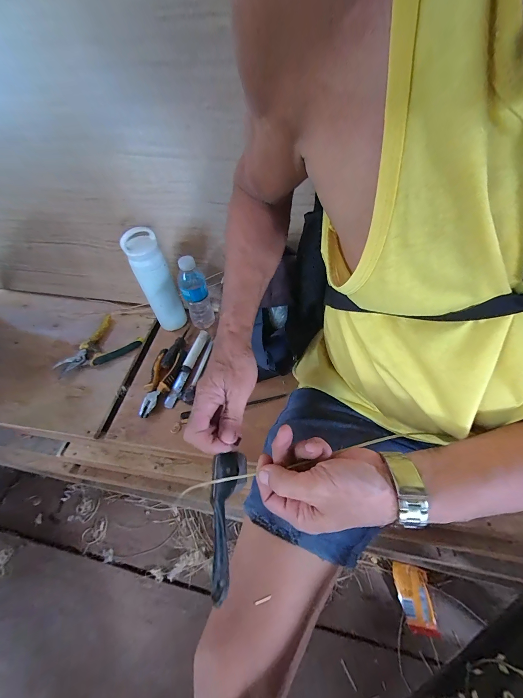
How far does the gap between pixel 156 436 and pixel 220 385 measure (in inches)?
11.35

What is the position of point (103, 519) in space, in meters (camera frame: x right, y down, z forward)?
(-0.404, 0.435, 0.704)

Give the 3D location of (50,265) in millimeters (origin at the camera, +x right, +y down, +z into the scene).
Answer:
(-531, -211, 693)

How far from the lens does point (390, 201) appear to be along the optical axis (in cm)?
15.8

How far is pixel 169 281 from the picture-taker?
56.8 centimetres

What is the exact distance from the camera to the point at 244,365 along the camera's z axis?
31.8 cm

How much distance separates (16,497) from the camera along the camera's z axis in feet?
2.439

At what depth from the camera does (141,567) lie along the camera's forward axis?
639 mm

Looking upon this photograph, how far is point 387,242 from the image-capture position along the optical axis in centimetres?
17.6

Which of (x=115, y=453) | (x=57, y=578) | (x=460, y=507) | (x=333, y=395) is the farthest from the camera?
(x=57, y=578)

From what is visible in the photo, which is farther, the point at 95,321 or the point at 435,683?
the point at 95,321

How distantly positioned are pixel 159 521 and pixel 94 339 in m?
0.483

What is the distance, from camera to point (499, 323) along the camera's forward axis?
0.194m

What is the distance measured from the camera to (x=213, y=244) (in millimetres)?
588

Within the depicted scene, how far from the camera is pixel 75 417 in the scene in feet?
1.801

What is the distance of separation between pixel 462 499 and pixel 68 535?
0.865 meters

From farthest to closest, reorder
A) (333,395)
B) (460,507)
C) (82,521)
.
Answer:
(82,521)
(333,395)
(460,507)

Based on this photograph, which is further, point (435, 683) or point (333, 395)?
point (333, 395)

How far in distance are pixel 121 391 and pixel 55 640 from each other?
1.750 ft

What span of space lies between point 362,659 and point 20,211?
47.04 inches

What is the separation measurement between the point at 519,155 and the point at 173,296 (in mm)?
565

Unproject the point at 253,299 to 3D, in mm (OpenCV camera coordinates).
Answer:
(-10, -63, 350)

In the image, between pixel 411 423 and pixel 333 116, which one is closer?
pixel 333 116
